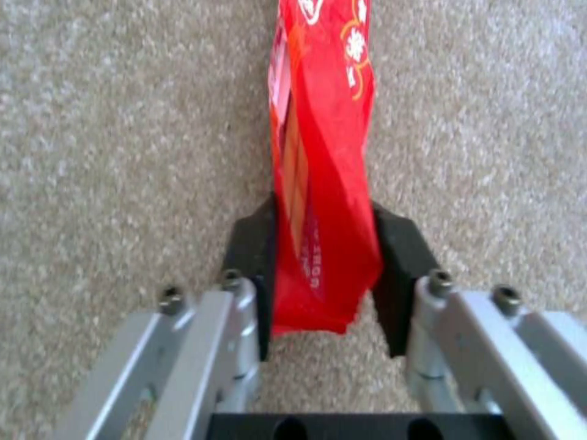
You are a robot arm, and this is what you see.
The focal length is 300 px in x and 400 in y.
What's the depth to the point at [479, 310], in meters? 0.068 m
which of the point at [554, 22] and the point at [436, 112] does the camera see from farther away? the point at [554, 22]
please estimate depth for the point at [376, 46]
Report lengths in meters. 0.157 m
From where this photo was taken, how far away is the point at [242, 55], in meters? 0.141 m
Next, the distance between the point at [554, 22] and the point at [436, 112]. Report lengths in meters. 0.114 m
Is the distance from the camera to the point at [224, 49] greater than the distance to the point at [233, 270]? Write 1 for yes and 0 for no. 1
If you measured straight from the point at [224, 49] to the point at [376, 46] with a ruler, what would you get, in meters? 0.079 m
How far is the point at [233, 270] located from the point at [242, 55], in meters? 0.089 m
